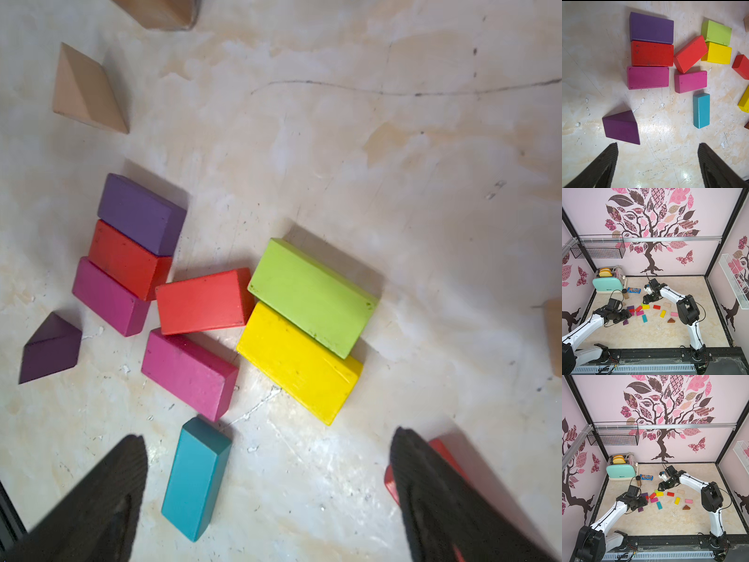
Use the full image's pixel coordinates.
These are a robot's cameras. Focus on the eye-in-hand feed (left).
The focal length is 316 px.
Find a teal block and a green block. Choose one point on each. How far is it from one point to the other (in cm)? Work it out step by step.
Teal block: at (196, 480), depth ≈ 19.1 cm
Green block: at (314, 295), depth ≈ 15.6 cm
Difference across the image ≈ 12.6 cm
Depth difference = 19.1 - 15.6 = 3.5 cm
Straight-line distance = √(difference across the image² + depth difference²) = √(12.6² + 3.5²) = 13.1 cm
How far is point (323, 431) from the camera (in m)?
0.173
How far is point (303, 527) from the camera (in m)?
0.179
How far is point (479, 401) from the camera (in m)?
0.141
